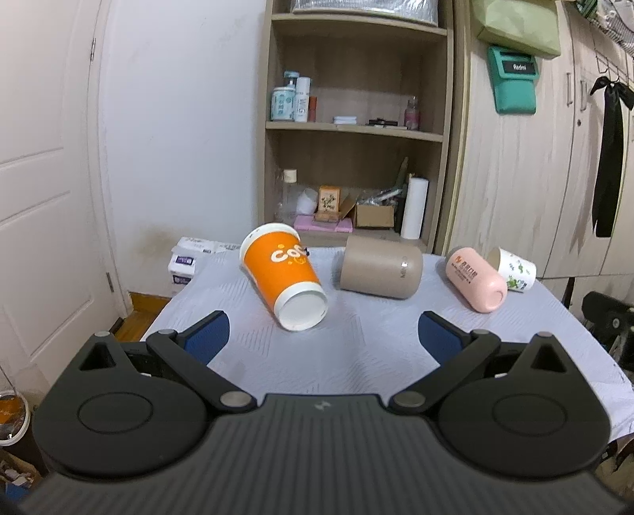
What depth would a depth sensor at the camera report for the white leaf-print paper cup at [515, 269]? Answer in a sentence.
Its depth is about 39.3cm.

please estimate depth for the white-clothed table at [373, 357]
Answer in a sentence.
The camera is 28.2cm from the white-clothed table at [373, 357].

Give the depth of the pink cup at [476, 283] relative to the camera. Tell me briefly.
35.3cm from the camera.

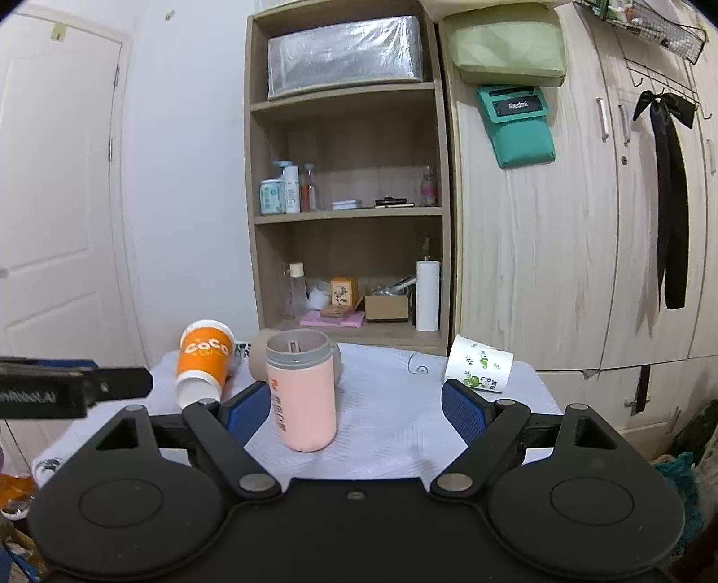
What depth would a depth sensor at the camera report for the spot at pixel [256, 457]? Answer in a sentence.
Its depth is about 29.7cm.

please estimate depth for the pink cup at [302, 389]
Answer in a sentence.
The camera is 28.1cm from the pink cup at [302, 389].

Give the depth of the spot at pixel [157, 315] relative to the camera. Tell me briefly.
135.9cm from the camera.

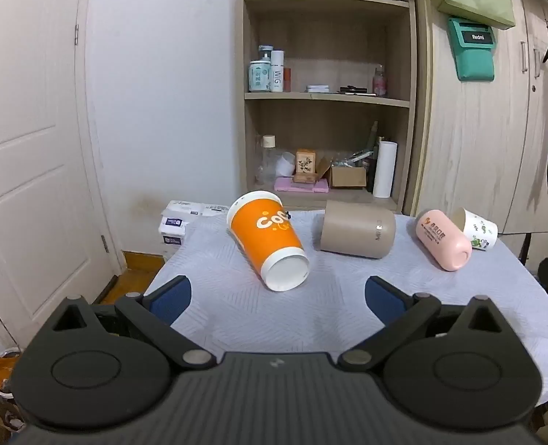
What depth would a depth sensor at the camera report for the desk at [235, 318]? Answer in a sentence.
Its depth is about 28.1cm.

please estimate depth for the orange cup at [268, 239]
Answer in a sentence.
The camera is 32.0cm from the orange cup at [268, 239].

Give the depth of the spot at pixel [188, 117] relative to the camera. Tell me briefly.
104.8cm from the camera.

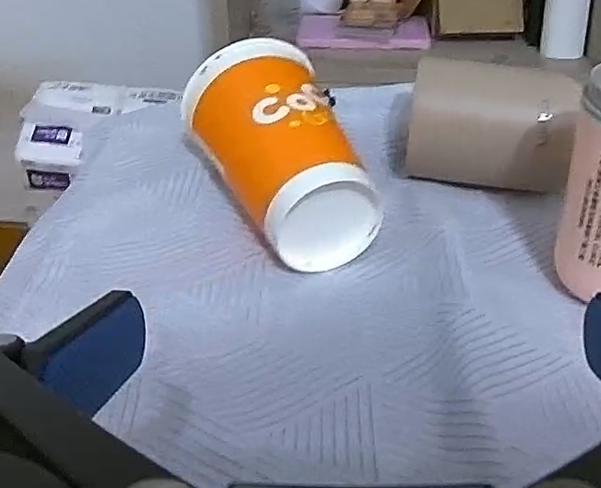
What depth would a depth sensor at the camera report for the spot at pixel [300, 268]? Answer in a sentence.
Its depth is about 34.8cm.

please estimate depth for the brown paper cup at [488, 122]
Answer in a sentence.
The camera is 37.1cm from the brown paper cup at [488, 122].

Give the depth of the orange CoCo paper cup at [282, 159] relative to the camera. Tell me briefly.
33.7cm from the camera.

